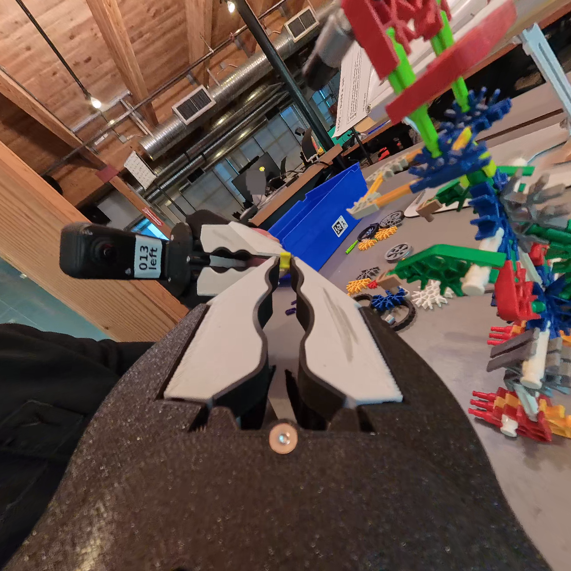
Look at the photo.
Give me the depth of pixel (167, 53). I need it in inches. 143.4
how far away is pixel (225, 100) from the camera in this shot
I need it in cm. 453.2
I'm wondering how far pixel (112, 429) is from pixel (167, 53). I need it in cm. 535.4
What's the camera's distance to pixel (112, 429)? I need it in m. 0.056
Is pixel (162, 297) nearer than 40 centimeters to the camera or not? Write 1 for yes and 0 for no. 0
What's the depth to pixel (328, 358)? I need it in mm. 74
